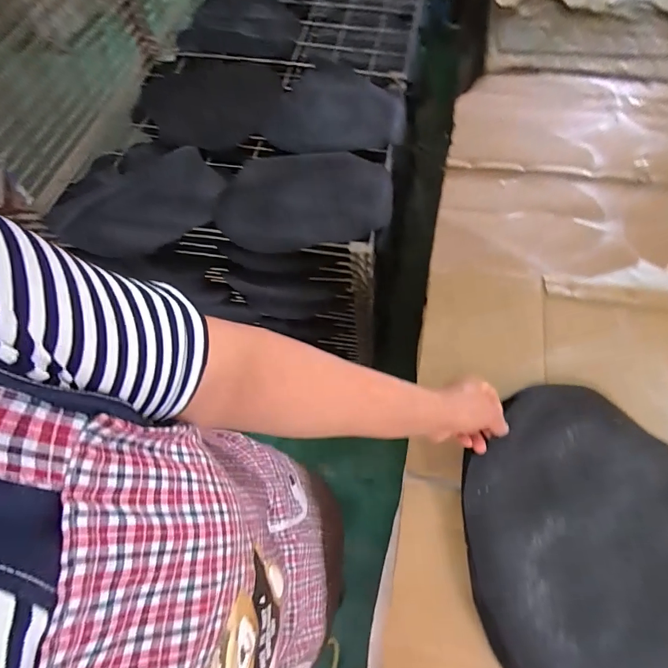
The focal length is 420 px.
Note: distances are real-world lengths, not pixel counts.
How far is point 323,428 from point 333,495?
36.29 inches

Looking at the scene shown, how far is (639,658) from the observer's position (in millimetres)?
397

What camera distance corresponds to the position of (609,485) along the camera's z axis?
0.484 metres

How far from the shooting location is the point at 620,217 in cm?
77.8

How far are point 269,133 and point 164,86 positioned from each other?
1.016 feet

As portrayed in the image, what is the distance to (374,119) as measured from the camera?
0.991 metres

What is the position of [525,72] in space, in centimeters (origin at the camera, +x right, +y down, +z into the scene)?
(47.1, -64.1, 102.4)

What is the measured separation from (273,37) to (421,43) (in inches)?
20.10

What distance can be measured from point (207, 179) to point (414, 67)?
2.250ft

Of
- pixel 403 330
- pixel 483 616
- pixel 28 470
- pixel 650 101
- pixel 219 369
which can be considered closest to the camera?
pixel 28 470

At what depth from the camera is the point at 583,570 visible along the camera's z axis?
445 millimetres

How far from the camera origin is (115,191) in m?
0.902

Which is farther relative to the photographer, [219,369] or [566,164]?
[566,164]

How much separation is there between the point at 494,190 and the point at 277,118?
0.550m

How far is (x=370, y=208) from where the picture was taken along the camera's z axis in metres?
0.819

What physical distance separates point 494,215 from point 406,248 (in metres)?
0.628

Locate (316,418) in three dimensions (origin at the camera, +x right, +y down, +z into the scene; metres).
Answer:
(-0.016, 0.078, 0.381)

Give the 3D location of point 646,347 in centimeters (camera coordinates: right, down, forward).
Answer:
(46.9, 2.1, 59.8)

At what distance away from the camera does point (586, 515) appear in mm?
473

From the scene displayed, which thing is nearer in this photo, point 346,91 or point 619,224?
point 619,224

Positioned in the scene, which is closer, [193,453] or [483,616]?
[193,453]

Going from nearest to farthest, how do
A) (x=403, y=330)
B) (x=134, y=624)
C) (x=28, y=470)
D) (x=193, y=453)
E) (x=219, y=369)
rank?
(x=28, y=470), (x=134, y=624), (x=193, y=453), (x=219, y=369), (x=403, y=330)

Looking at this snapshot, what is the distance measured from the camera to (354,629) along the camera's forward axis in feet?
3.416
